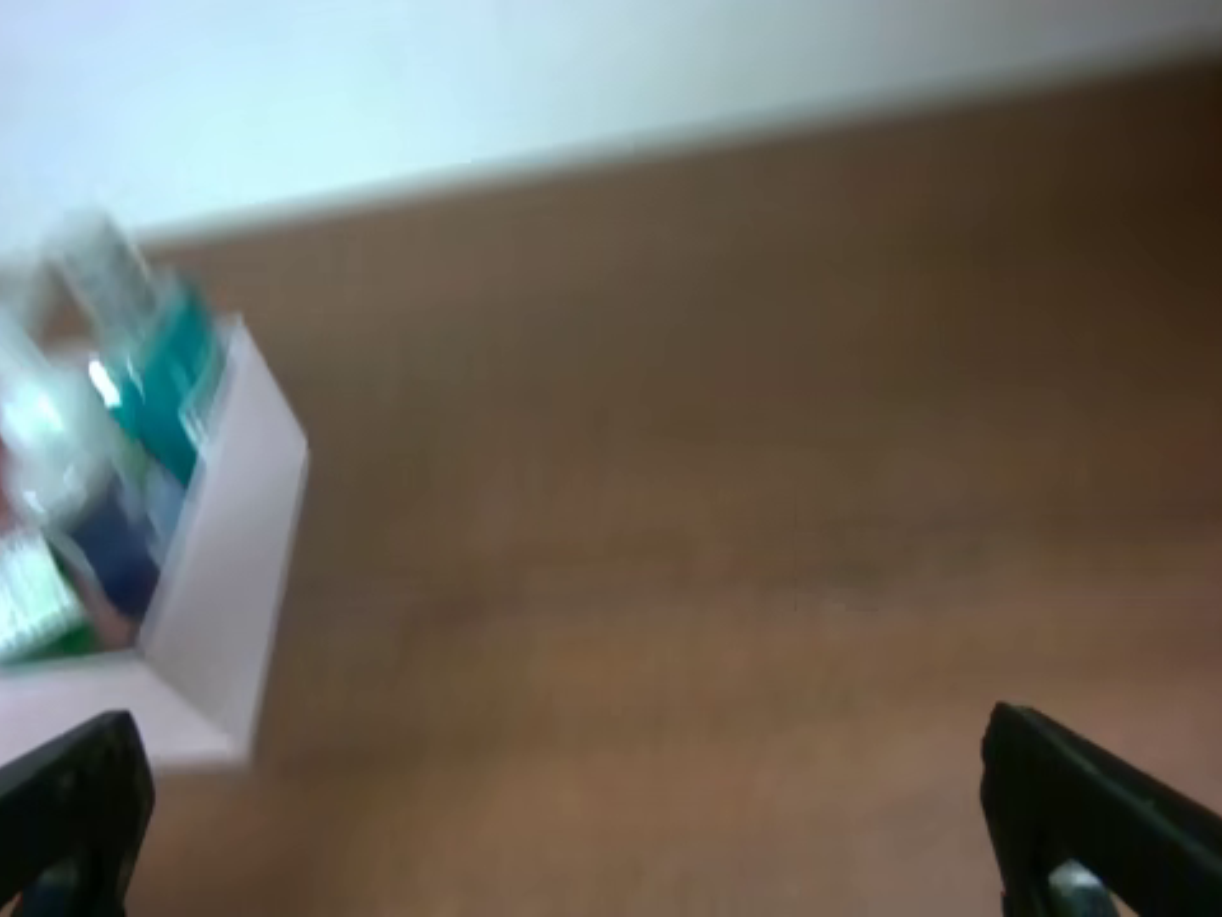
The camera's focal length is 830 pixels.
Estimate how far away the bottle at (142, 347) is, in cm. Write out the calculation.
Actual span ≈ 5.4 cm
Edges: (102, 363), (211, 321)
Span in pixels = √((211 - 102)² + (363 - 321)²) = 117 px
Distance = focal length · actual span / span in pixels = 830 · 5.4 / 117 = 38.3 cm
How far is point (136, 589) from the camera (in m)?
0.400
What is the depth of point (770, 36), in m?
0.607
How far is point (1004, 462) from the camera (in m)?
0.395
